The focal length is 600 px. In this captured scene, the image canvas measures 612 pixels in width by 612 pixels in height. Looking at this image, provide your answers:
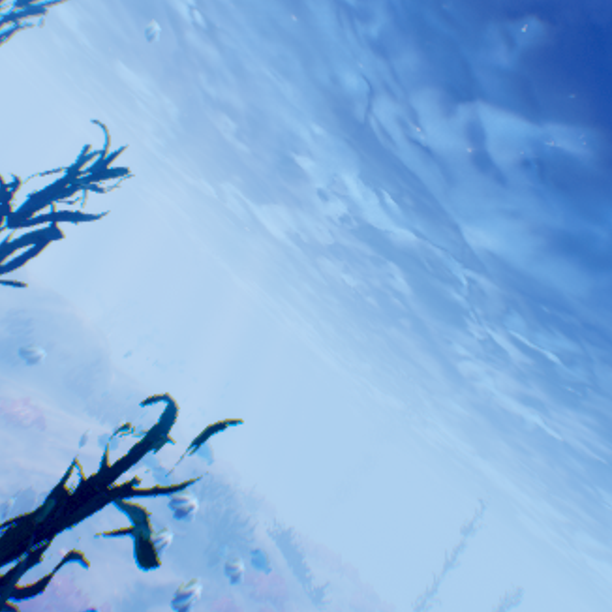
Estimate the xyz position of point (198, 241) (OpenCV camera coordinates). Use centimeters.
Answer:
(-1172, -768, 6734)

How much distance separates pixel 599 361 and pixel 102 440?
1290cm

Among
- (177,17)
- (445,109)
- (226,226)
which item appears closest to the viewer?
(445,109)

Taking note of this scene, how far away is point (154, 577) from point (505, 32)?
53.3ft

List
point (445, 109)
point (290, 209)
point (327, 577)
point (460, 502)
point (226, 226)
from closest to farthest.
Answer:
1. point (445, 109)
2. point (290, 209)
3. point (327, 577)
4. point (226, 226)
5. point (460, 502)

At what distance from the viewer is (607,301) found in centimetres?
1299

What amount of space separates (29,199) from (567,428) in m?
21.2

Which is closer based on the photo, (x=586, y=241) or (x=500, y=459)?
(x=586, y=241)

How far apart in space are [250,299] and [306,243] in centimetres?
4449

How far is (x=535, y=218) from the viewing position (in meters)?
12.4

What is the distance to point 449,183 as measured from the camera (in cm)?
1402

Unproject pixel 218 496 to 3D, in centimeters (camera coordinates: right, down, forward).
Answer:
(-292, 638, 2275)

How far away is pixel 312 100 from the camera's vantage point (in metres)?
16.1

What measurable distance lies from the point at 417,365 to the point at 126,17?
71.8 ft

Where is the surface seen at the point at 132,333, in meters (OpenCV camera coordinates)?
(-22.24, 2.71, 81.97)

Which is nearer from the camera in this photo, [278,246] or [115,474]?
[115,474]

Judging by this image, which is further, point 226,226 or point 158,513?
point 226,226

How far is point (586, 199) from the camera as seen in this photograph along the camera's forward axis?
418 inches

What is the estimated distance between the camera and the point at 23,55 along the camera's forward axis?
55672mm

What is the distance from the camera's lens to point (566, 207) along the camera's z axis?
11289 millimetres

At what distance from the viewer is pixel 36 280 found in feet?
92.0

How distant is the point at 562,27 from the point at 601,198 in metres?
3.59

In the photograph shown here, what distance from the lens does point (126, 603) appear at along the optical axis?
54.4 ft
